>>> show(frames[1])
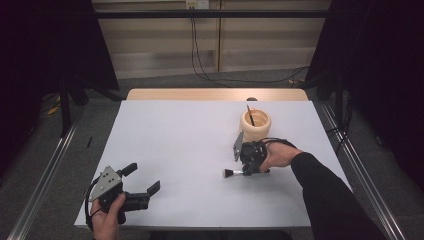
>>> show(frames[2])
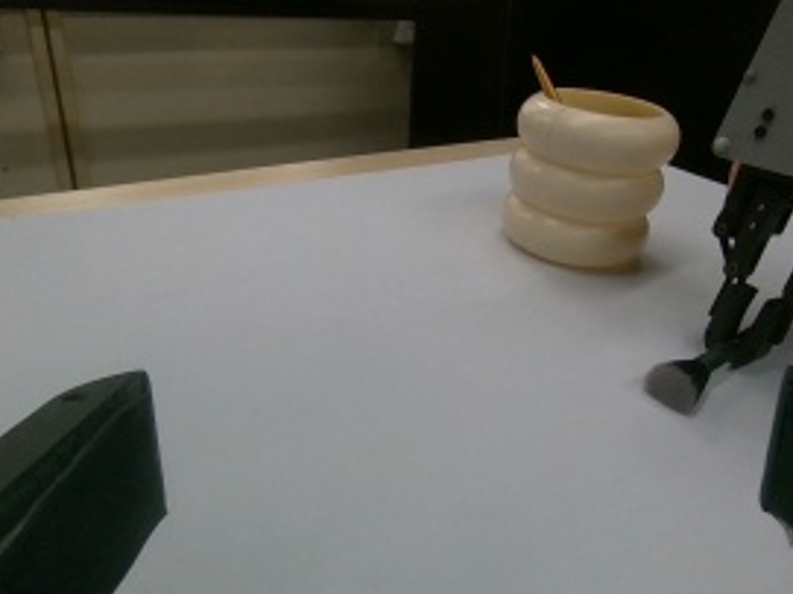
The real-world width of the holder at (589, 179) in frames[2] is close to 9.5 cm.
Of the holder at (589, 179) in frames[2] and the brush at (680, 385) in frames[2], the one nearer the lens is the brush.
